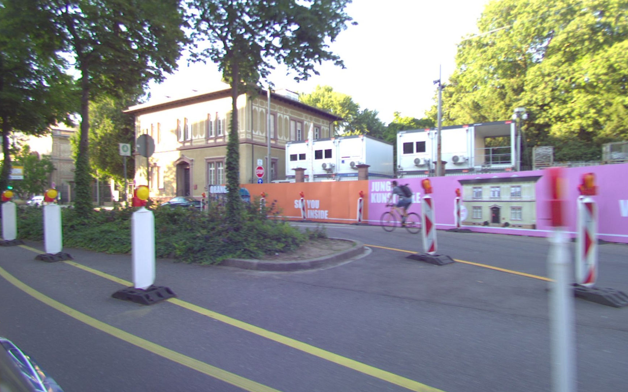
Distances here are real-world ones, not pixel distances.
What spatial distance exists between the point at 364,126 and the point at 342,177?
3328 cm

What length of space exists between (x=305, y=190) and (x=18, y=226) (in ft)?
37.6

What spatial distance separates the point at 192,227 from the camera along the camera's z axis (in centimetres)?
838

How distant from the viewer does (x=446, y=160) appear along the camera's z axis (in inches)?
935

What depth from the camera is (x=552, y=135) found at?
28107 mm

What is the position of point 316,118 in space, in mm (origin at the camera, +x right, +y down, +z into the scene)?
(326, -8394, 40502)

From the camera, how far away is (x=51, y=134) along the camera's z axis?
14.5 metres

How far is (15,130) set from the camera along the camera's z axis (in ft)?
50.8

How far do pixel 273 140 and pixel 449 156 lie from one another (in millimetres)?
16519

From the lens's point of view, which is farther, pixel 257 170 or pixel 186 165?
pixel 186 165

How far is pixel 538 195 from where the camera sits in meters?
10.8

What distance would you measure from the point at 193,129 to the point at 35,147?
4027cm

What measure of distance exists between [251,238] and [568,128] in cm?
2998

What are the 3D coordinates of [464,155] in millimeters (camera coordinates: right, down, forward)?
(9645, -2513, 23022)

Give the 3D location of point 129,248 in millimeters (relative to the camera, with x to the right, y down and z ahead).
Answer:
(-4250, 1173, 8463)

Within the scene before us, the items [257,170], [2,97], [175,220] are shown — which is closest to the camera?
[175,220]

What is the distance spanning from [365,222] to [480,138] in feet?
46.0

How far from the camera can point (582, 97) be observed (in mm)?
28272

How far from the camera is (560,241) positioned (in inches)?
378

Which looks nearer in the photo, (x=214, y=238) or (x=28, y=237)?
(x=214, y=238)

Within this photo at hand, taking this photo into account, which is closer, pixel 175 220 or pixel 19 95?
pixel 175 220

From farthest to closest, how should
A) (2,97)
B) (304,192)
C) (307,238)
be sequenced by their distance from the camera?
(304,192) > (2,97) > (307,238)

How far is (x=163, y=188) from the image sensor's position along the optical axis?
37.3m
